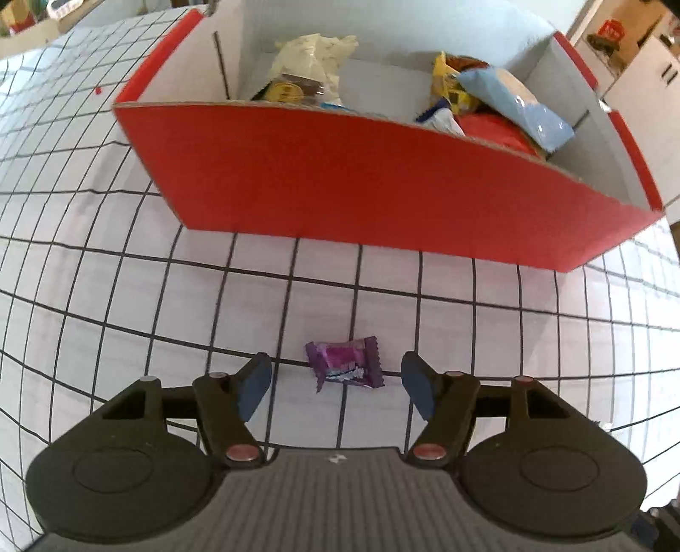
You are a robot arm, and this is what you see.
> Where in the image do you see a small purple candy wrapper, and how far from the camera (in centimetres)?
343,367, 15.6 cm
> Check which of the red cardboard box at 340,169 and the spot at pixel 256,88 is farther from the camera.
The spot at pixel 256,88
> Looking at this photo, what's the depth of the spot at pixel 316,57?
18.8 cm
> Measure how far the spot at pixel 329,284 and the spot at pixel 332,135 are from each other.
10.0 cm
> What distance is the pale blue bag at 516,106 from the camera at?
14.9 cm
